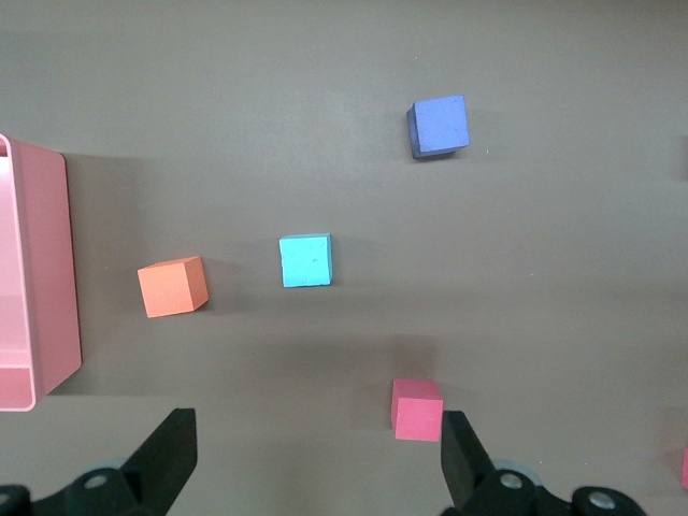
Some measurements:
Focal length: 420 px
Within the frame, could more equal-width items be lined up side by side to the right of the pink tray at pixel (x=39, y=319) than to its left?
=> Yes.
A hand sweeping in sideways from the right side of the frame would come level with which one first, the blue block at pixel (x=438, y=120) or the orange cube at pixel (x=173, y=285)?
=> The blue block.
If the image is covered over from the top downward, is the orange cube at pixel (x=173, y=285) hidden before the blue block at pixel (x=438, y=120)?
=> No.
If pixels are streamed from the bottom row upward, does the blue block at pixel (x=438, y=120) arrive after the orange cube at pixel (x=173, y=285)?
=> Yes.
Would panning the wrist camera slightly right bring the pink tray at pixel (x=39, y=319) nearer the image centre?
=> No.
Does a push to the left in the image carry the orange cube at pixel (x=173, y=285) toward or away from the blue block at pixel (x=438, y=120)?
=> Away from.
